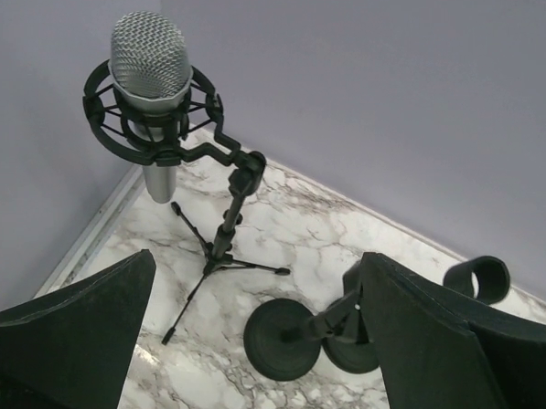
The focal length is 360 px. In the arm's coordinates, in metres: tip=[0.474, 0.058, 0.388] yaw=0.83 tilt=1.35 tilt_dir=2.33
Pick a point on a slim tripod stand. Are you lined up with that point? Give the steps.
Slim tripod stand: pixel (221, 242)
Going straight down, the gripper lands at: (190, 353)
Offset right in the picture ≈ 0.011 m
Offset up in the picture ≈ 0.099 m
Picture right, in the arm's axes = (cos(yaw), sin(yaw)) = (cos(0.83), sin(0.83)) = (0.675, 0.738)
Picture up, in the arm's axes = (-sin(yaw), cos(yaw)) = (-0.738, 0.675)
Move = offset right × picture right + offset up × picture up = 0.011 × (0.675, 0.738) + 0.099 × (-0.738, 0.675) = (-0.066, 0.075) m
Target = tip + move = (0.474, 0.058) + (-0.066, 0.075) = (0.408, 0.133) m
Length of the move = √((-0.066)² + 0.075²) = 0.100 m
Lined up (within 0.02 m)? 0.100 ≥ 0.02, so no
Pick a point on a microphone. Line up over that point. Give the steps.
Microphone: pixel (149, 57)
Going straight down, the gripper lands at: (190, 353)
Offset right in the picture ≈ -0.062 m
Offset up in the picture ≈ 0.120 m
Picture right, in the arm's axes = (cos(yaw), sin(yaw)) = (cos(0.83), sin(0.83)) = (0.675, 0.738)
Picture up, in the arm's axes = (-sin(yaw), cos(yaw)) = (-0.738, 0.675)
Move = offset right × picture right + offset up × picture up = -0.062 × (0.675, 0.738) + 0.120 × (-0.738, 0.675) = (-0.130, 0.035) m
Target = tip + move = (0.474, 0.058) + (-0.130, 0.035) = (0.344, 0.093) m
Length of the move = √((-0.130)² + 0.035²) = 0.135 m
Lined up to begin with (within 0.02 m)? 0.135 ≥ 0.02, so no
